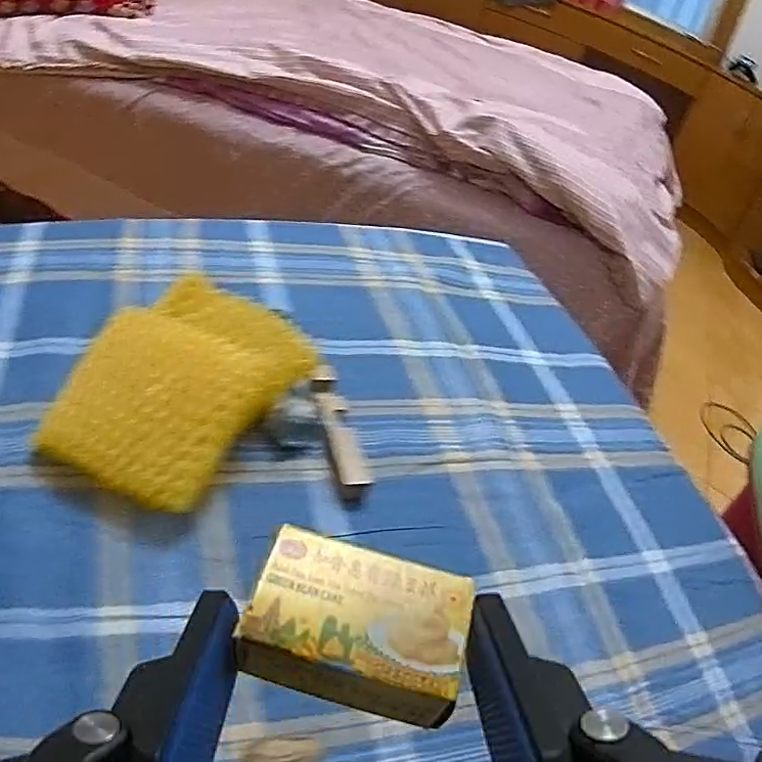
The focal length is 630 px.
If you moved each item into the custom-cut foam slot meant for the other, which would refuse to go in, the yellow mung bean cake box @ (x=357, y=638) or the yellow knitted cloth @ (x=173, y=406)?
A) the yellow mung bean cake box B) the yellow knitted cloth
Answer:
B
If someone claimed the yellow knitted cloth @ (x=173, y=406) is smaller than the yellow mung bean cake box @ (x=357, y=638), would they be in error?
A) no B) yes
Answer:
B
